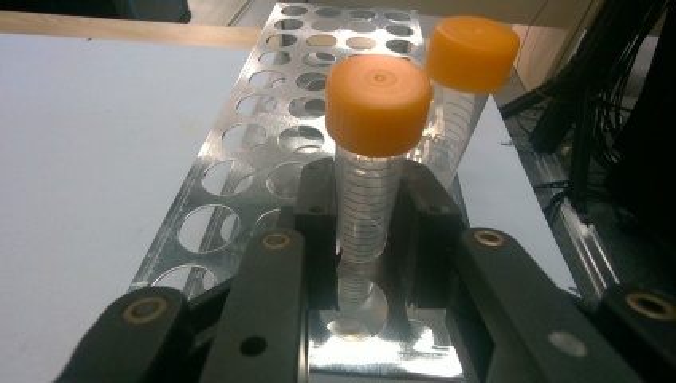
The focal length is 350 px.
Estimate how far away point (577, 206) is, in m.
1.111
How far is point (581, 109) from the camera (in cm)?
114.2
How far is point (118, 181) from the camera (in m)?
0.223
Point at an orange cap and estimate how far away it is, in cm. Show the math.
Pixel: (472, 43)
Opposite edges: (430, 40), (510, 67)
Size in pixels = sqrt((510 - 430)^2 + (67 - 40)^2) = 84 px
Physical size: about 2.0 cm
Distance from the camera = focal length * physical size / size in pixels = 350 * 2.0 / 84 = 8.3 cm
